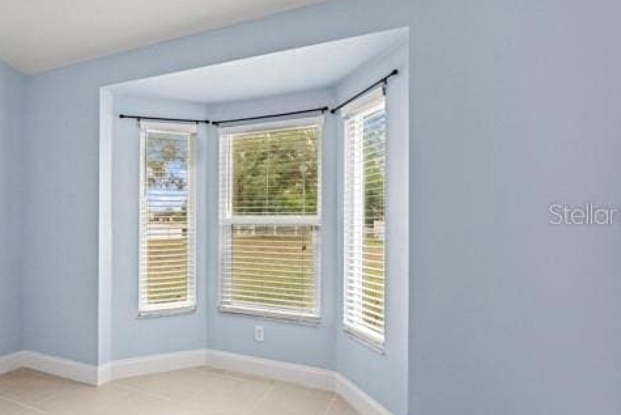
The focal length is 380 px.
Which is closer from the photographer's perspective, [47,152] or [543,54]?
[543,54]

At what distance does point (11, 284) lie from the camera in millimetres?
2956

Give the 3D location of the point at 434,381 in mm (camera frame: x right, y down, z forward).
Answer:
(623, 884, 1952)

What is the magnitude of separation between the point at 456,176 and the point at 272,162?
1557mm

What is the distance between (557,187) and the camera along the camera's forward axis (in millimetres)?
1818

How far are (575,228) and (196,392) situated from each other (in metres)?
2.55

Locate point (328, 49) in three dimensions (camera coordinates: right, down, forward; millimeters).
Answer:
(101, -940, 2264)

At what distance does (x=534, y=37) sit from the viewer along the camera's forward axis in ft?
6.07

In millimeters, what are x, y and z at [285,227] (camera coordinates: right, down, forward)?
(-210, 160, 3032)

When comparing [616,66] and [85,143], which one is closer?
[616,66]

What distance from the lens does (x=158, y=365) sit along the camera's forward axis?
3.00m

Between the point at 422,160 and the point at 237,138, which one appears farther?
the point at 237,138

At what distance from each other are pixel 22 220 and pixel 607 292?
13.1 ft

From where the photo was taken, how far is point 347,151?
2765 millimetres

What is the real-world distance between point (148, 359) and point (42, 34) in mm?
2610

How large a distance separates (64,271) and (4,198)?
807 millimetres

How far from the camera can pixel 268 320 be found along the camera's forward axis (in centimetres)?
300

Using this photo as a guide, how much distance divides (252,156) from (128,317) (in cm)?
167

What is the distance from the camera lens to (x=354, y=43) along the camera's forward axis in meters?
2.21

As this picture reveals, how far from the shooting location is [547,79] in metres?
1.83

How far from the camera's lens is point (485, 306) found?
1.89 meters
